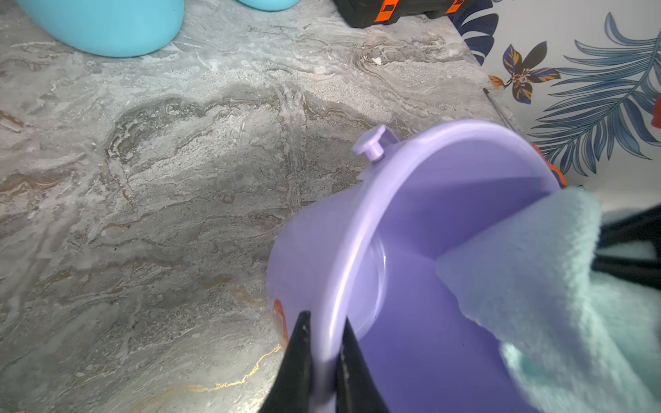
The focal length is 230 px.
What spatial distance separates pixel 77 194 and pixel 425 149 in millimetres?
315

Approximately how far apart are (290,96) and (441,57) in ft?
1.180

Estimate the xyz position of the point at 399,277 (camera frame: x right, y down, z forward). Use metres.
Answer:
(0.064, 0.067, 0.203)

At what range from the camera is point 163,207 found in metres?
0.245

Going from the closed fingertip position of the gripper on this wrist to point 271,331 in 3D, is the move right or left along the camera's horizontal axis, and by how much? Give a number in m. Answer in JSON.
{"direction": "left", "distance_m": 0.058}

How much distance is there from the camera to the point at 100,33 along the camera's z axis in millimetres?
244

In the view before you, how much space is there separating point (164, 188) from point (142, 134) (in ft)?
0.210

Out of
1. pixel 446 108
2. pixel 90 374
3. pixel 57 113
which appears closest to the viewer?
pixel 90 374

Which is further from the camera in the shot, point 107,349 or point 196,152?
point 196,152

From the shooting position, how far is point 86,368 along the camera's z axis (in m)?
0.199

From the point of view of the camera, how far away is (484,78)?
1.698ft

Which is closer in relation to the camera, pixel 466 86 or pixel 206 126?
pixel 206 126

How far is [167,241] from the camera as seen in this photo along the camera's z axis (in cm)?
23.9

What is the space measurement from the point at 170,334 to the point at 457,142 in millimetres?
278

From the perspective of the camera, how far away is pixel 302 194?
0.298 m

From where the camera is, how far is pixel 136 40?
10.33 inches

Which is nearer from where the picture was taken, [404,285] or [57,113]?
[404,285]

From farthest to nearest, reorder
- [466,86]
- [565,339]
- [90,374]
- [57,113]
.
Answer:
[466,86] → [57,113] → [90,374] → [565,339]

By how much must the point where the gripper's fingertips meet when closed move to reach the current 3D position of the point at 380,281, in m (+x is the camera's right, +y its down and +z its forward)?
(0.050, 0.023, 0.117)

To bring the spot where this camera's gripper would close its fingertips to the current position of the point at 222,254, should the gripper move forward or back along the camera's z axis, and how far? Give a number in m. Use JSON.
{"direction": "forward", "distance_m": 0.155}

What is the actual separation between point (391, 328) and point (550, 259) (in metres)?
0.132

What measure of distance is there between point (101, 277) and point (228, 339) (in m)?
0.129

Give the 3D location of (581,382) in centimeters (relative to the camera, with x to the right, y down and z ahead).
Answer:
(9.5, 6.5, 8.6)

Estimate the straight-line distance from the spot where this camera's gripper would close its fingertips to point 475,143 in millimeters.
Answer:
97

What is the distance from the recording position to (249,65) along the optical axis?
0.325 m

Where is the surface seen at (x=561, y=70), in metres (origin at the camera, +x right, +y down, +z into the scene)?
(0.495, -0.248, 0.485)

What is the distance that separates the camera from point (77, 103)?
245 mm
